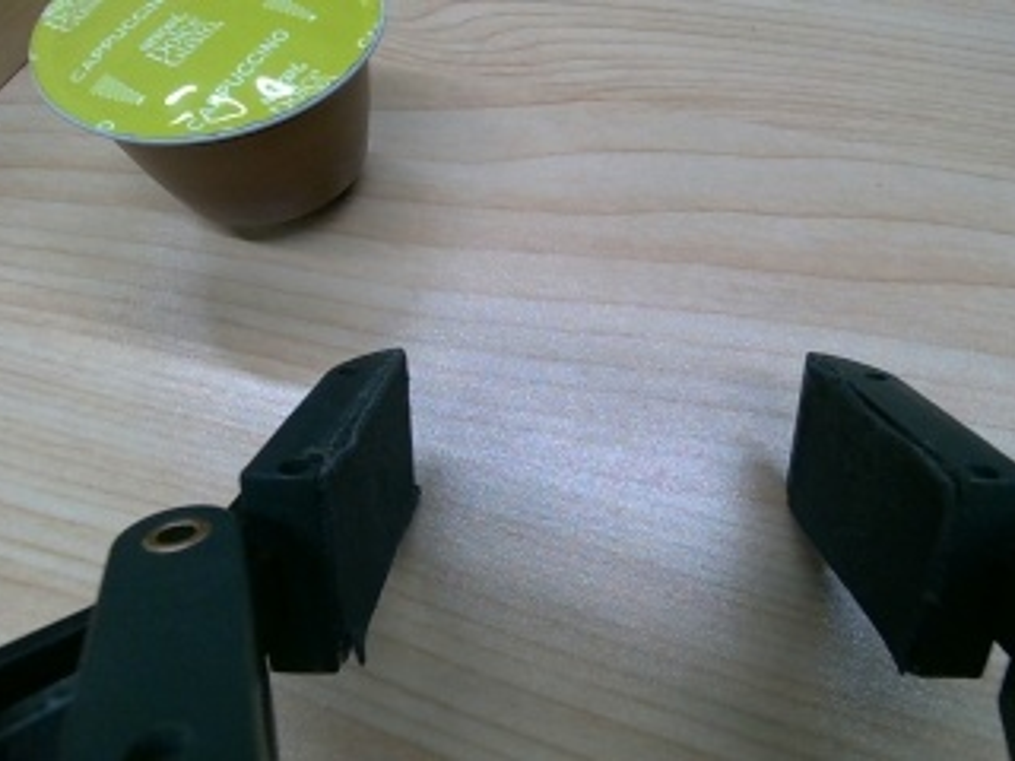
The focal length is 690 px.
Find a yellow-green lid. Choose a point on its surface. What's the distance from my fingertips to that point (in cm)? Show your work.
Where the fingertips would meet: pixel (602, 420), depth ≈ 11.2 cm
Yellow-green lid: pixel (160, 71), depth ≈ 9.9 cm
Ahead = object depth − fingertip depth = 9.9 − 11.2 = -1.3 cm
Right of the fingertips ≈ -6.5 cm
Down from the fingertips ≈ -5.1 cm
Total distance = √(ahead² + right² + down²) = √((-1.3)² + (-6.5)² + (-5.1)²) = 8.4 cm
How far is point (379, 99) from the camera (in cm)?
15.0
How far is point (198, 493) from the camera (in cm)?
10.6
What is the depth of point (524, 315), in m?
0.123
